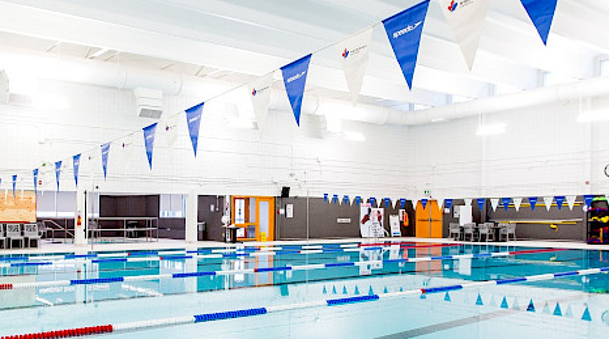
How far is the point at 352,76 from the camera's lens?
6.73m

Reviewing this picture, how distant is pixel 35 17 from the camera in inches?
415

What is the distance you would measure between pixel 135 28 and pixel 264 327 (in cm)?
795

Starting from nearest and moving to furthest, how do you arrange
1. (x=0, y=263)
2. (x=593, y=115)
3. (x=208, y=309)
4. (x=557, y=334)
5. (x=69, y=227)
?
1. (x=557, y=334)
2. (x=208, y=309)
3. (x=0, y=263)
4. (x=593, y=115)
5. (x=69, y=227)

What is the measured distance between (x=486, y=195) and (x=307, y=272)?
525 inches

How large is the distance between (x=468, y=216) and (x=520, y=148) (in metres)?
3.14

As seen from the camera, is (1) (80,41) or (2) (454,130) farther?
(2) (454,130)

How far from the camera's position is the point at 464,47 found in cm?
542

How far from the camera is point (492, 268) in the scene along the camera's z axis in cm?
1119

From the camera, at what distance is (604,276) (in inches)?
389

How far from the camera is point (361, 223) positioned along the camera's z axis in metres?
23.7

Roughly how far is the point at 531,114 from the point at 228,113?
10.8 metres

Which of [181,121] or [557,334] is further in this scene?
[181,121]

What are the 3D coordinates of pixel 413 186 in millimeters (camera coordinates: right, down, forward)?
(4469, 810, 24197)

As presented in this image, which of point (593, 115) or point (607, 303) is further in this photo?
point (593, 115)

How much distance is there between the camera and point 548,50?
50.2ft

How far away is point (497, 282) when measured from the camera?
8.94 meters

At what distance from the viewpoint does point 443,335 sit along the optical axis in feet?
16.2

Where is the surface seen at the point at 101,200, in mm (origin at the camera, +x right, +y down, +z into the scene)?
(-9437, 1438, 24403)

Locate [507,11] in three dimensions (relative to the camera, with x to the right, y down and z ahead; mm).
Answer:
(3636, -2839, 11160)

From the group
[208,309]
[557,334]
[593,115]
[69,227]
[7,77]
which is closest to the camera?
[557,334]

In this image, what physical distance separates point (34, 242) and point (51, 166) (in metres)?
2.40

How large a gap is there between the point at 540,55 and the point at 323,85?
17.3 feet
